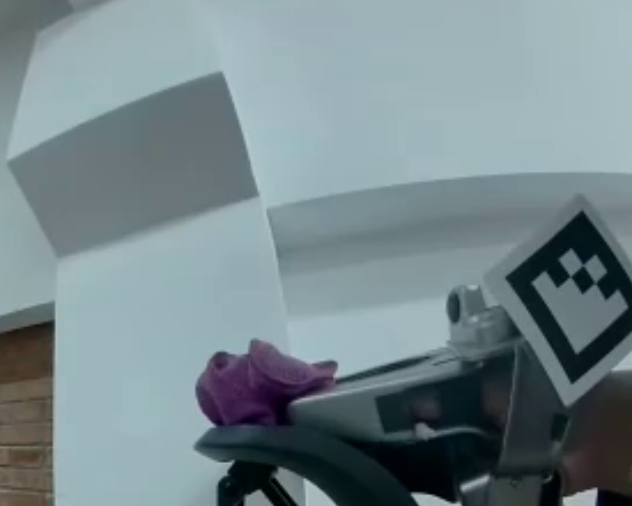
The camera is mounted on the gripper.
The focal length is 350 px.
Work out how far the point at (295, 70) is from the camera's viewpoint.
Relative to the camera, the point at (295, 70) sits at a depth of 77.4 centimeters.
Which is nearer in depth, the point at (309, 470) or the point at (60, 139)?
Depth-wise, of the point at (309, 470) and the point at (60, 139), the nearer is the point at (309, 470).
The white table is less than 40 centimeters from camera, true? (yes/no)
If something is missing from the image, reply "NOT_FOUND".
NOT_FOUND
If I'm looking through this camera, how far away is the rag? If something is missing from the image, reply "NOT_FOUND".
The rag is at a depth of 18.0 centimeters.
